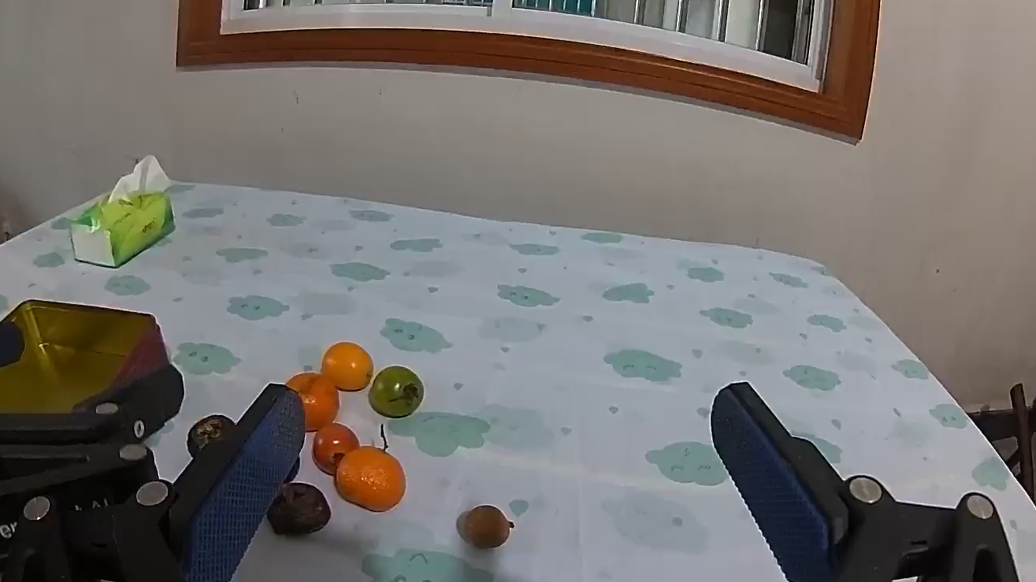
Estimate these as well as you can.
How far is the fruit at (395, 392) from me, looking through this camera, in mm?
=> about 312 mm
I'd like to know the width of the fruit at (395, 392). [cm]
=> about 3.5 cm
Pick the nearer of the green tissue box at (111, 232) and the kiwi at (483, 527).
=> the kiwi
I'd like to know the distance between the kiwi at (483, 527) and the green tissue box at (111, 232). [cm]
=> about 53.0 cm
